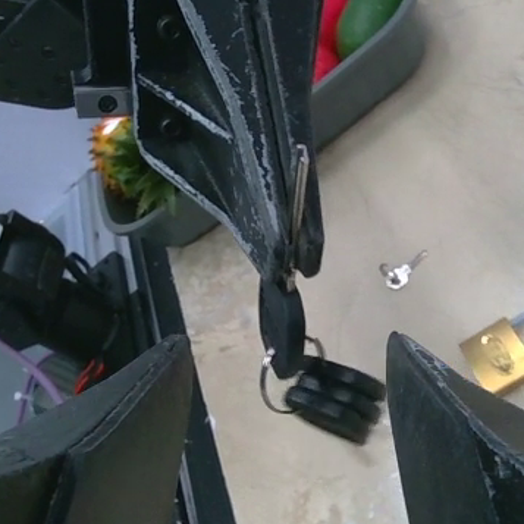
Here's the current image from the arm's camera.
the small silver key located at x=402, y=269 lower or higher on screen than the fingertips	Higher.
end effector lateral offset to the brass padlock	0.12 m to the right.
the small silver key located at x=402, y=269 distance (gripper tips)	0.26 m.
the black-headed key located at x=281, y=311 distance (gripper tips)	0.01 m.
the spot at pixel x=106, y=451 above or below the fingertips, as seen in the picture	Below.
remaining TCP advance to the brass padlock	0.09 m.
